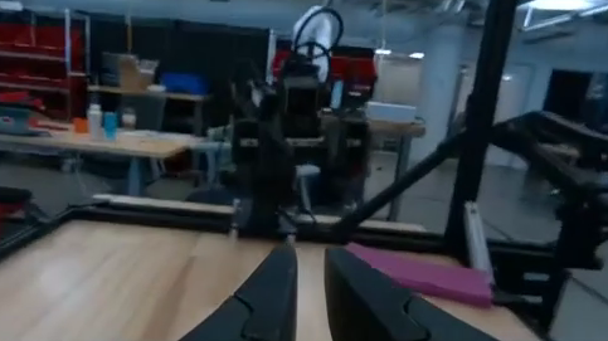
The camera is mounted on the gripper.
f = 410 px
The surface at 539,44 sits 4.83 meters from the camera.
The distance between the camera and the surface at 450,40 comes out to 4.78 meters.
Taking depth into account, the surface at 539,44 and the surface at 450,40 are 1.00 meters apart.
